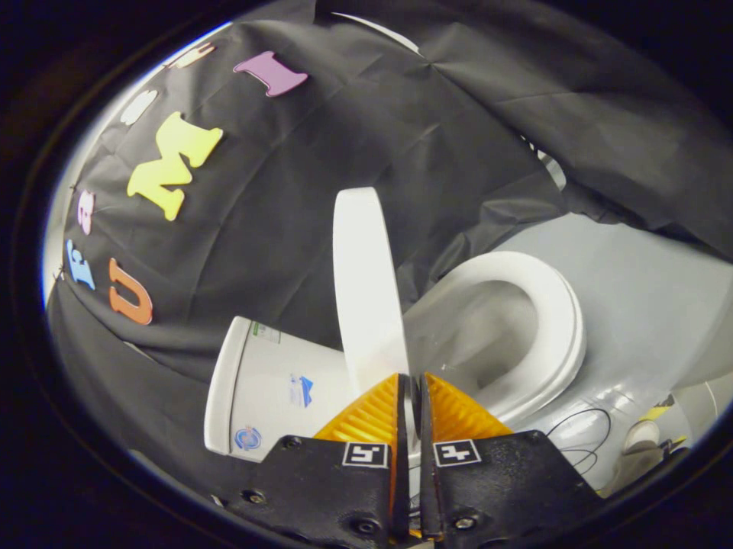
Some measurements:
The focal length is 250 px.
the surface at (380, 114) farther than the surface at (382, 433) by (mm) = 649
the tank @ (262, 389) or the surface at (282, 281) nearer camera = tank @ (262, 389)
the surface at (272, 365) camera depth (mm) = 441
